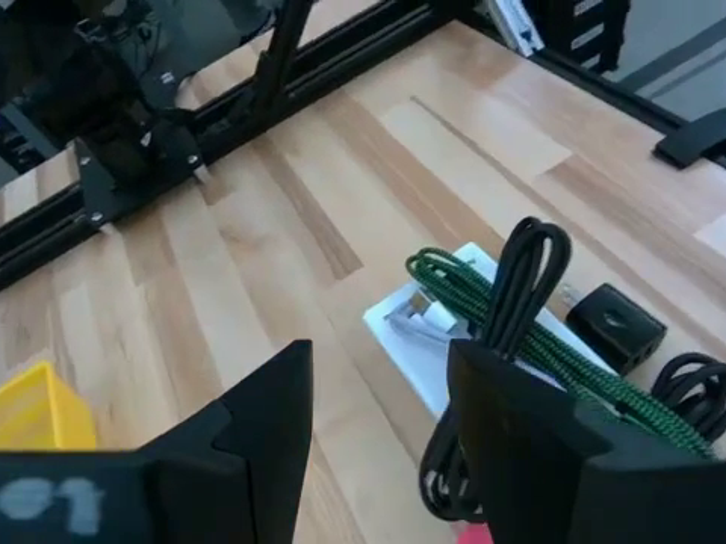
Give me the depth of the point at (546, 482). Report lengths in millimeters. I'd say 68 mm.
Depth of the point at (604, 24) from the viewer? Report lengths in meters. 0.621 m, roughly.
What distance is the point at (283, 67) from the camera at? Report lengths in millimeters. Maybe 475 mm.
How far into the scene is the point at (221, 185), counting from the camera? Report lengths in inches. I'd say 18.6 in.
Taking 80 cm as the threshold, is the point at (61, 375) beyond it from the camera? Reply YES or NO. NO
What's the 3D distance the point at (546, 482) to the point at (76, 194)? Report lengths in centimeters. That's roughly 55.5 cm.
